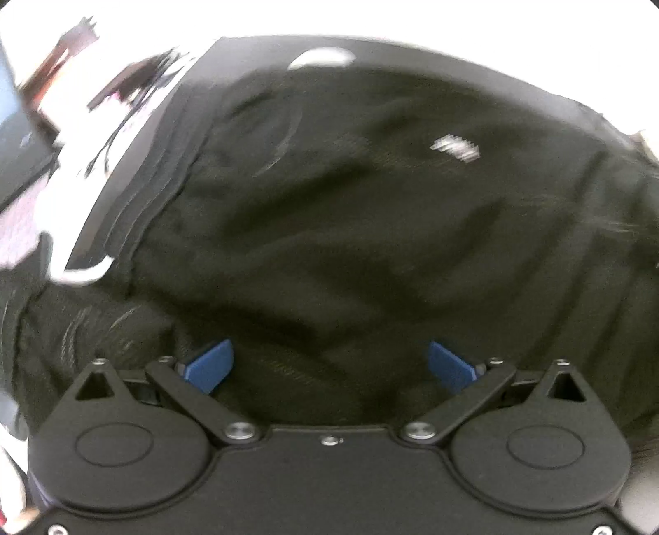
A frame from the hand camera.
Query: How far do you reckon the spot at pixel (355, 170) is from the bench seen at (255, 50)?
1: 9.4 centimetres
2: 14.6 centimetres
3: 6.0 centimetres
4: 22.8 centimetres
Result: 4: 22.8 centimetres
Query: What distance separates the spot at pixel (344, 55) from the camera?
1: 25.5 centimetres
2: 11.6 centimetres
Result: 1: 25.5 centimetres
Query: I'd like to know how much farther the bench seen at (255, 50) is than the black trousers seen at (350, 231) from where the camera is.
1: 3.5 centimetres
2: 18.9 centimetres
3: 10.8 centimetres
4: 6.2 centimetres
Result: 3: 10.8 centimetres
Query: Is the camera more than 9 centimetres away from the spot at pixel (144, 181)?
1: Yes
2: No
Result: 1: Yes
